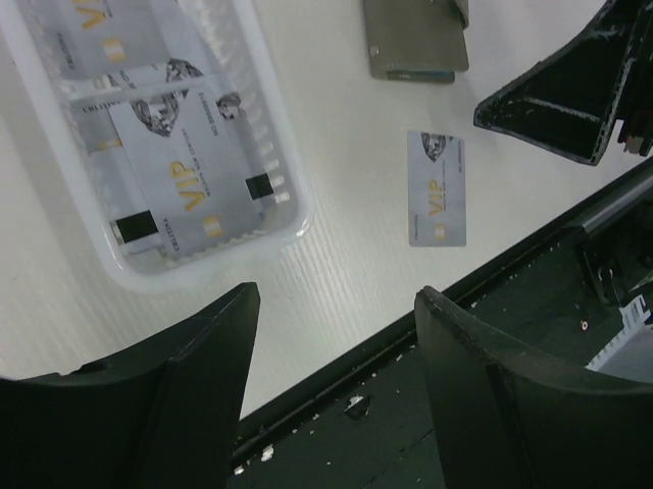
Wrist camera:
Operator: what is distance of the white plastic tray at (291, 194) to the camera
A: 105 mm
B: 218 mm
Robot: B
Operator: Do you think the spot at pixel (119, 344) or the black base plate at (551, 306) is closer to the camera?
A: the spot at pixel (119, 344)
B: the black base plate at (551, 306)
Robot: A
Operator: If I'm looking through this camera, how far away is the spot at pixel (136, 387)?
A: 95 mm
B: 61 mm
Robot: B
Operator: What's the distance to the spot at pixel (349, 228) from the camera position?
A: 269 mm
B: 159 mm
Robot: A
Operator: The spot at pixel (573, 64) closer than the spot at pixel (526, 247)?
A: No
B: Yes
Robot: B
Operator: Let me know the depth of the spot at pixel (283, 445).
A: 94 mm
B: 245 mm
C: 151 mm
D: 58 mm
Robot: B
Operator: Tell me the distance between the camera and the spot at pixel (3, 125).
A: 104 mm
B: 190 mm
Robot: B
